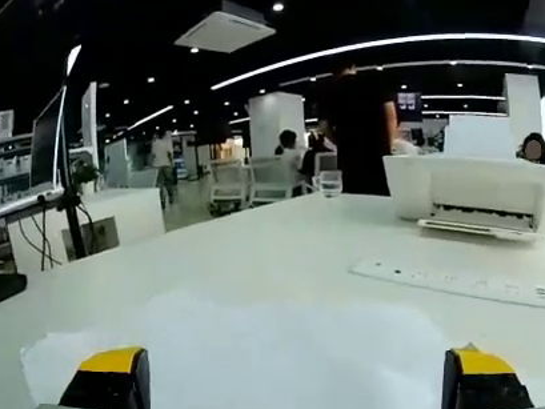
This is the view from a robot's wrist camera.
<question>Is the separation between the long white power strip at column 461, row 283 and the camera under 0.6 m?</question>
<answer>Yes</answer>
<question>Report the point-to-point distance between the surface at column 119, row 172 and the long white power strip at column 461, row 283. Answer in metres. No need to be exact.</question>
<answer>Roughly 3.8 m</answer>
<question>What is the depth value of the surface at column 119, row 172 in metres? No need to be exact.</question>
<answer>Roughly 3.3 m</answer>
